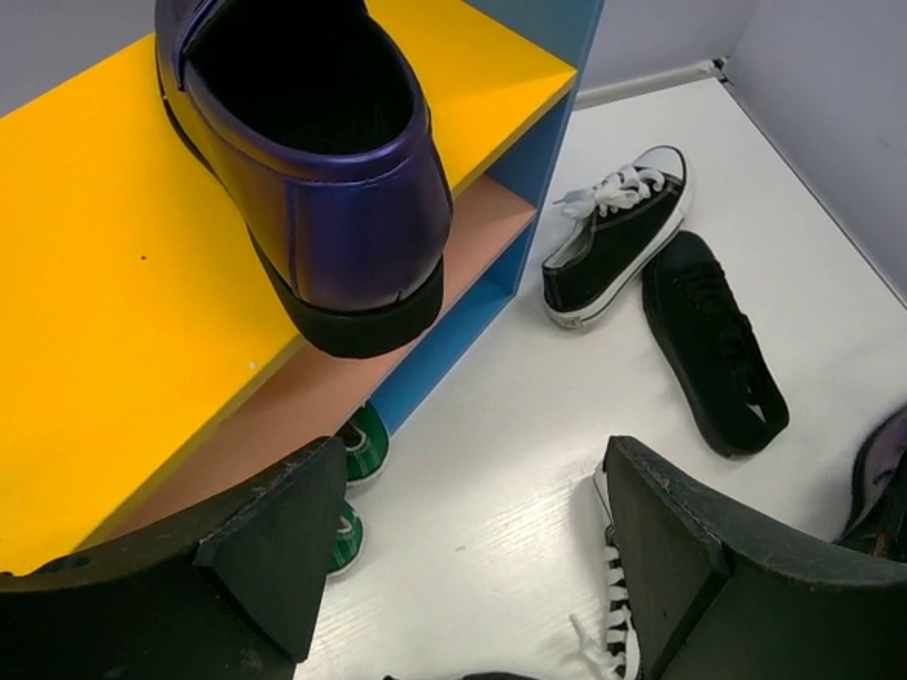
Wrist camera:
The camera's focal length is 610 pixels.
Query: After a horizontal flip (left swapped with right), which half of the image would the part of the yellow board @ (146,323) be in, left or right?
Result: right
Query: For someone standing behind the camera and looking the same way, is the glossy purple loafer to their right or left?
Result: left
